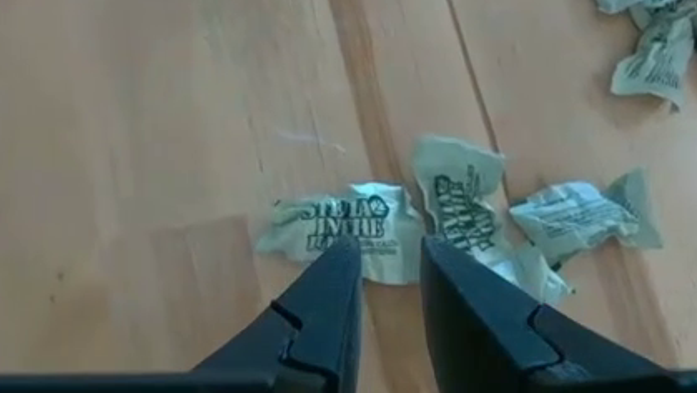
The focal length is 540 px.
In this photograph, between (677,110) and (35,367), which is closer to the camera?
(35,367)

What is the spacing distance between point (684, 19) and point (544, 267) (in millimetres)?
112

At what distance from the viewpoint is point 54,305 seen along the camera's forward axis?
6.22 inches

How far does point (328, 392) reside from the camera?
5.6cm

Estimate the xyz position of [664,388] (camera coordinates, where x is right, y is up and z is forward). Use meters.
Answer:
(0.024, -0.014, 0.041)

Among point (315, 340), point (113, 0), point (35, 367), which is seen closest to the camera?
point (315, 340)

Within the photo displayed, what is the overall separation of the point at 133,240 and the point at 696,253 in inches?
7.54

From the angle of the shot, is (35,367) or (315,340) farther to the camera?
(35,367)

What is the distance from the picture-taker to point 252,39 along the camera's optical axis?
0.599 ft

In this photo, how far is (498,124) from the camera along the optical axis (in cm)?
19.1

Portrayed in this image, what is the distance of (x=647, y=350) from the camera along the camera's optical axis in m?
0.18

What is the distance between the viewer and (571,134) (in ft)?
0.64

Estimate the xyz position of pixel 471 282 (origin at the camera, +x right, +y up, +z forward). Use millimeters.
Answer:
(19, -13, 86)

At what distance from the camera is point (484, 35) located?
197 millimetres

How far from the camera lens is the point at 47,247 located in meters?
0.16

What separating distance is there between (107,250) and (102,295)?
13 millimetres

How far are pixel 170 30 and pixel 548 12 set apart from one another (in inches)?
5.43

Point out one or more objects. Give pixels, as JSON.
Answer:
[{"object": "loose sachet", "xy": [340, 228]}]
